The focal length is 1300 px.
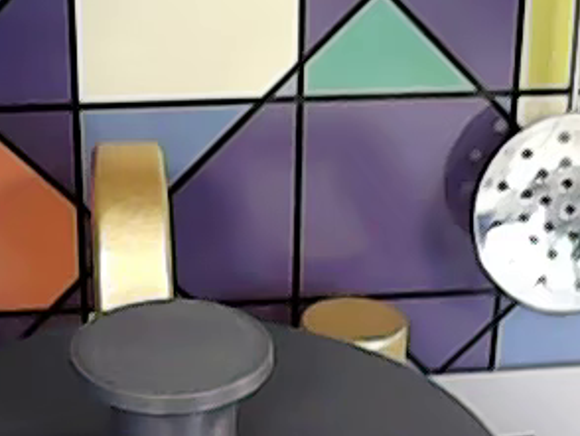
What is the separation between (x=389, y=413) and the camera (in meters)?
0.201

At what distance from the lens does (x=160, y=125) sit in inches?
13.05

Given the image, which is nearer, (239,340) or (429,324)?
(239,340)

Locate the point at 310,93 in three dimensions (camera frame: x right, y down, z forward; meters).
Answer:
(0.005, -0.032, 0.333)

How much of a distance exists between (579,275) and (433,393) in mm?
138

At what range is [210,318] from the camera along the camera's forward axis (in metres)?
0.183

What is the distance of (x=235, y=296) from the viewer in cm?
35.4

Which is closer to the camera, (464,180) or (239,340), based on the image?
(239,340)

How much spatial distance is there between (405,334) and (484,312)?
1.85 inches

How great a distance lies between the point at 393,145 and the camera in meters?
0.341

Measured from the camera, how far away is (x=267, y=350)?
0.568 ft

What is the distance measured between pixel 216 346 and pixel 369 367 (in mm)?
48

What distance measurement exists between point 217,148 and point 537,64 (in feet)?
0.281

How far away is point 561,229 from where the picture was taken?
333 mm

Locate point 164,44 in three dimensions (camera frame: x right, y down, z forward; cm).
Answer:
(-3.1, -4.3, 32.3)

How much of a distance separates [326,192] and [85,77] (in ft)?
0.230

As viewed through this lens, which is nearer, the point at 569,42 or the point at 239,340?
the point at 239,340

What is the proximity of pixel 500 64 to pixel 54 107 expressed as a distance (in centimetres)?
11.5

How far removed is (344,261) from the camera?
13.90 inches

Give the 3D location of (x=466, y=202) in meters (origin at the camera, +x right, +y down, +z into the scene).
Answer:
(0.047, -0.004, 0.350)

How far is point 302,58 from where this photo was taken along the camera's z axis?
0.329m
